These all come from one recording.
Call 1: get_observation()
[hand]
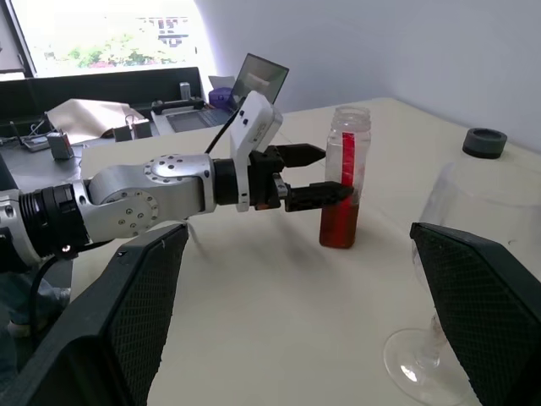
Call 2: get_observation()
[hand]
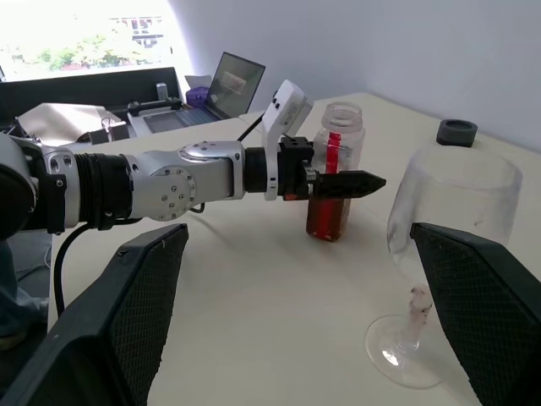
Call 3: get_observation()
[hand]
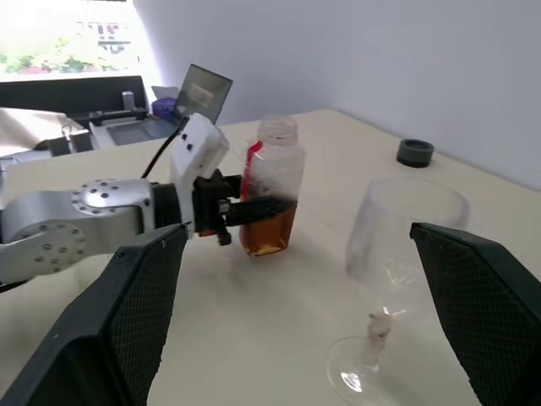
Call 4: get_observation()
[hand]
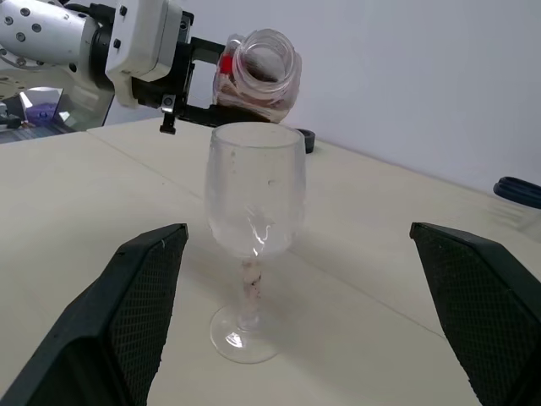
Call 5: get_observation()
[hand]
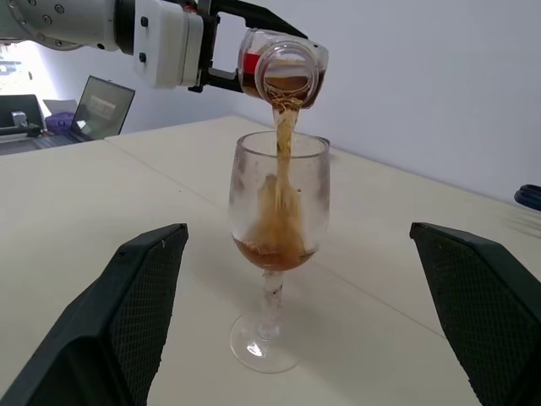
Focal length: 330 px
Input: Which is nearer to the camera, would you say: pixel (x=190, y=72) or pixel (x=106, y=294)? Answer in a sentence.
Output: Of pixel (x=190, y=72) and pixel (x=106, y=294), nearest the camera position is pixel (x=106, y=294).
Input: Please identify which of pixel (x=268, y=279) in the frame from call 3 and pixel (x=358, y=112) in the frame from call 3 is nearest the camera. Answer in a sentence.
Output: Pixel (x=268, y=279) in the frame from call 3 and pixel (x=358, y=112) in the frame from call 3 differ in depth, and the closer of them is pixel (x=268, y=279) in the frame from call 3.
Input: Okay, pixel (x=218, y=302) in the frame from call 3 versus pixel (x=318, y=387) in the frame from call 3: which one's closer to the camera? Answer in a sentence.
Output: Of pixel (x=218, y=302) in the frame from call 3 and pixel (x=318, y=387) in the frame from call 3, the lower depth value goes to pixel (x=318, y=387) in the frame from call 3.
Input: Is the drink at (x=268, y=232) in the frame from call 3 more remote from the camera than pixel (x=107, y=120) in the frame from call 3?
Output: no
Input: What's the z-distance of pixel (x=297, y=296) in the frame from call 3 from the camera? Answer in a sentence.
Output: Looking through the camera, pixel (x=297, y=296) in the frame from call 3 is about 33 cm away.
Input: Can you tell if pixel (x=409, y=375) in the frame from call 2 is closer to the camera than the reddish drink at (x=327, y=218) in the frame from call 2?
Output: yes
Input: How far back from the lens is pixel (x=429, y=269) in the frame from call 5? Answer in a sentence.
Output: Pixel (x=429, y=269) in the frame from call 5 has a depth from the camera of 9 cm.
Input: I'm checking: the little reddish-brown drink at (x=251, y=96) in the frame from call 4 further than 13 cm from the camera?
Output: yes
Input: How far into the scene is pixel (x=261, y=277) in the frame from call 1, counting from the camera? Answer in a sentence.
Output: The range from the camera to pixel (x=261, y=277) in the frame from call 1 is 34 cm.
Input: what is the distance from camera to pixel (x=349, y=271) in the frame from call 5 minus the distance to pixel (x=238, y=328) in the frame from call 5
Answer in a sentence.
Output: Subtracting the depth of pixel (x=238, y=328) in the frame from call 5 from that of pixel (x=349, y=271) in the frame from call 5 gives 8 cm.
